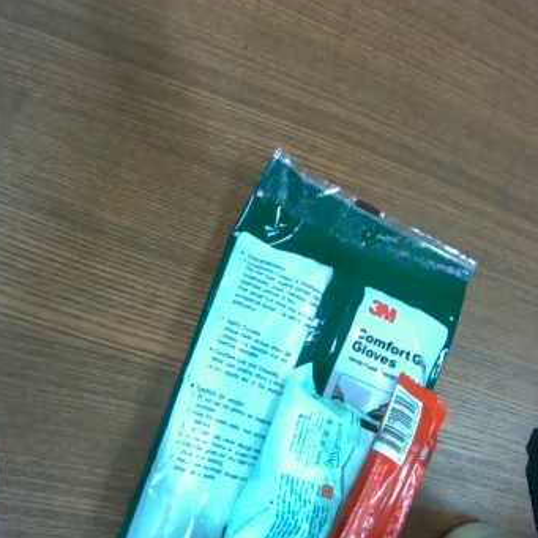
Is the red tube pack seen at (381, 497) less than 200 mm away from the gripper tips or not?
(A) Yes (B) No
A
